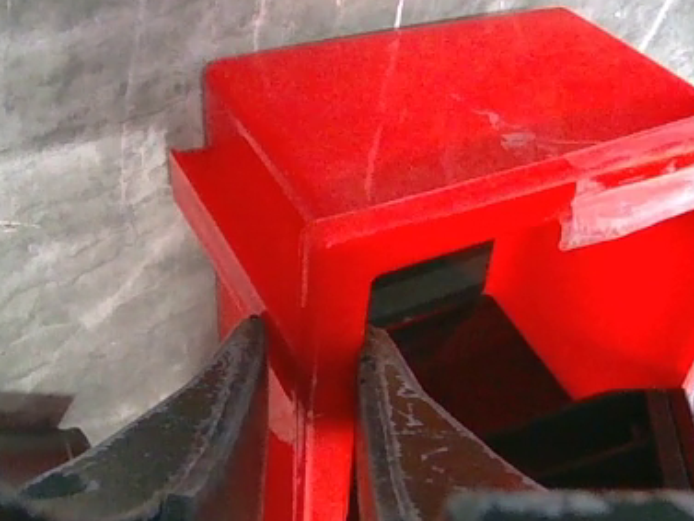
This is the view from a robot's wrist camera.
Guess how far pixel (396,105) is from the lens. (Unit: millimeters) I'd estimate 166 millimeters.
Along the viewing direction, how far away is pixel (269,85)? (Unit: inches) Its depth is about 6.7 inches.
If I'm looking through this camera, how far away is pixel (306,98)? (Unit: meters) 0.166 meters from the camera.
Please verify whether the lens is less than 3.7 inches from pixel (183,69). No
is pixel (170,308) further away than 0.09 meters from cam Yes
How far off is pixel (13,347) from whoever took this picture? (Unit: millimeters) Pixel (13,347) sits about 190 millimeters away.
